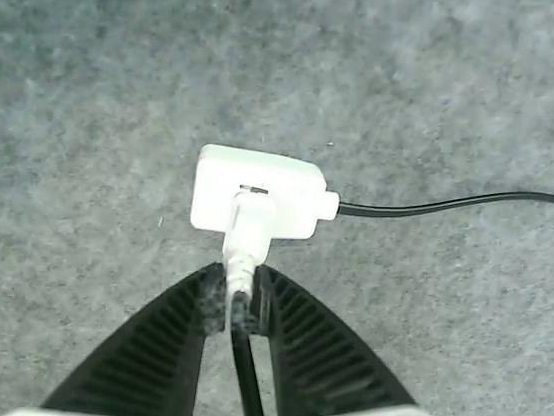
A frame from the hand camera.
In this picture, how far from the camera is the spot at (442, 173)? Report lengths in centimeters.
19.2 cm.
Between the spot at (222, 17) and the spot at (261, 234), what's the distance? Report lengths in centimeters.
7.9 cm.
How far away does the spot at (247, 304) sit from the point where this was shot? Report lengths in centimeters.
12.1 cm.
How far is the spot at (222, 17) from where the picture was taken? Report lengths in centimeters.
15.8 cm.
The spot at (343, 154) from the spot at (442, 173), distance? Report lengths in centimeters.
4.4 cm.
Does the spot at (261, 234) or the spot at (374, 200) sit farther from the camera?
The spot at (374, 200).
Compute the depth of the spot at (343, 154) in camera coordinates. Report lengths in centimeters.
18.5 cm.
For this image, is the spot at (395, 139) less than 30 cm away from the camera?
Yep.
